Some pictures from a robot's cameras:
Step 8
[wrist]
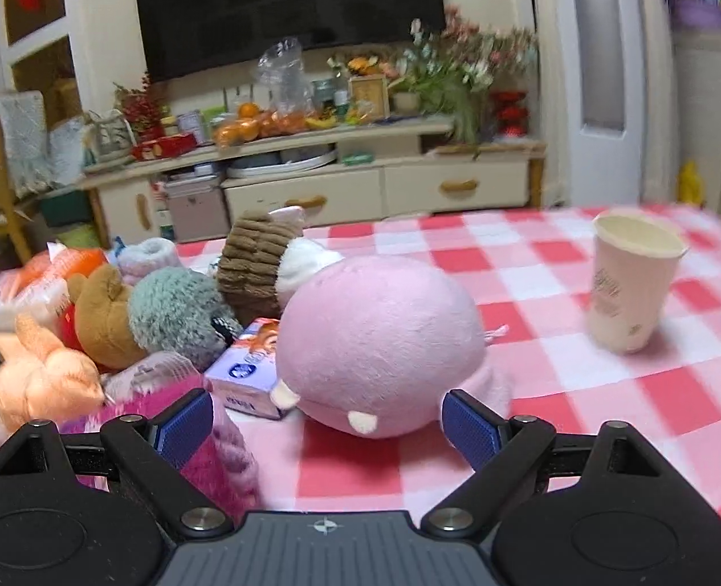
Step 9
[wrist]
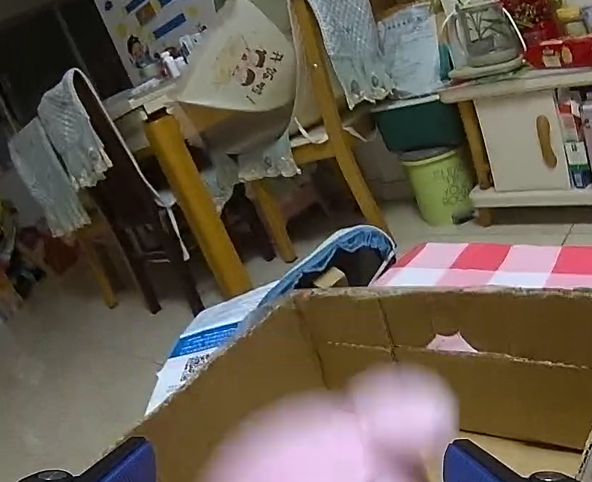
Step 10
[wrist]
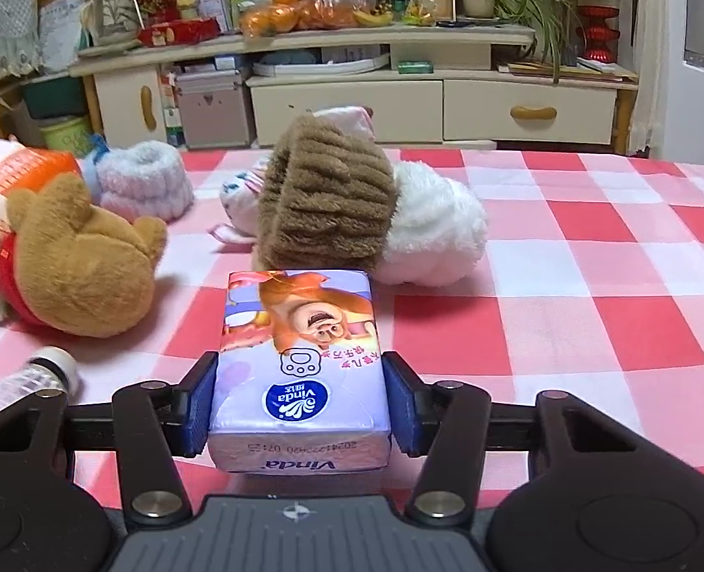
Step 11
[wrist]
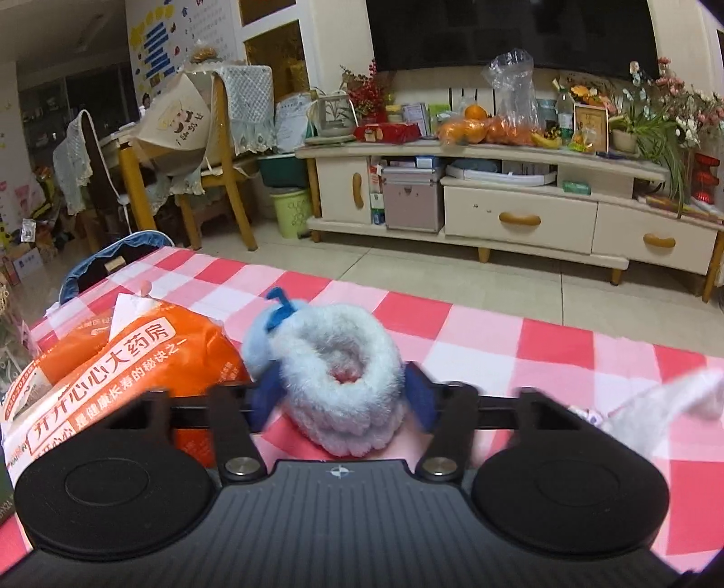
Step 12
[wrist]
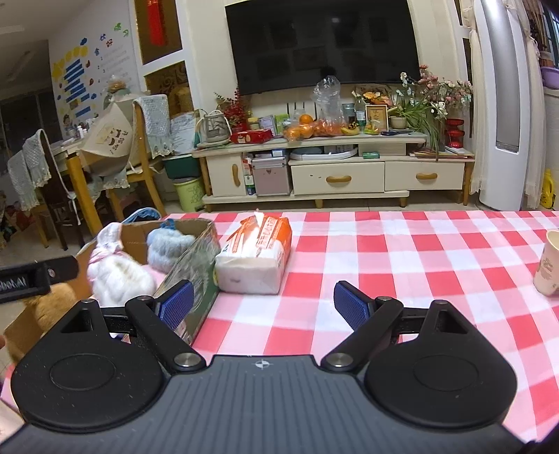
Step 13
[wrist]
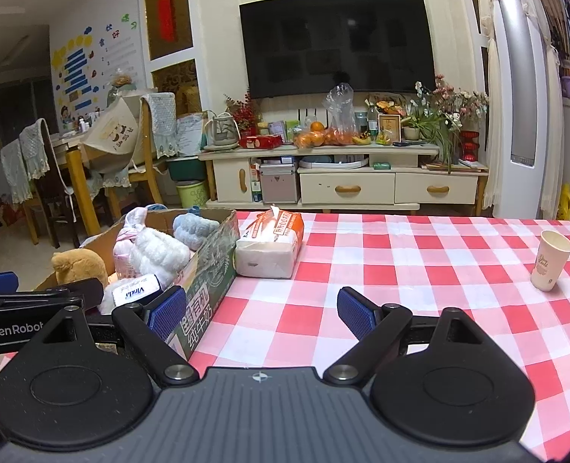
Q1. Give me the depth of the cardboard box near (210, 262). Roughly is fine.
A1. 35 cm

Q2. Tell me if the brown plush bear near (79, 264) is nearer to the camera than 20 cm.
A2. no

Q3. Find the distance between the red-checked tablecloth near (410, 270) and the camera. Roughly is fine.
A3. 43 cm

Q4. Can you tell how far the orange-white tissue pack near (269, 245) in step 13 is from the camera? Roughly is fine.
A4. 43 cm

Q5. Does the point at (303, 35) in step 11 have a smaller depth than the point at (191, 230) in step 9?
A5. yes

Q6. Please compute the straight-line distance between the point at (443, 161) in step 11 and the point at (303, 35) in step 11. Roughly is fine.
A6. 92 cm

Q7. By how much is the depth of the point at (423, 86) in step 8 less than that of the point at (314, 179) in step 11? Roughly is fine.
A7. 19 cm

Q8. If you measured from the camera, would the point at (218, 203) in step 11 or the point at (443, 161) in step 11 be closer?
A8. the point at (443, 161) in step 11

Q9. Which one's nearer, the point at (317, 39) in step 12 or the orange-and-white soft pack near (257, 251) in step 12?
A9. the orange-and-white soft pack near (257, 251) in step 12

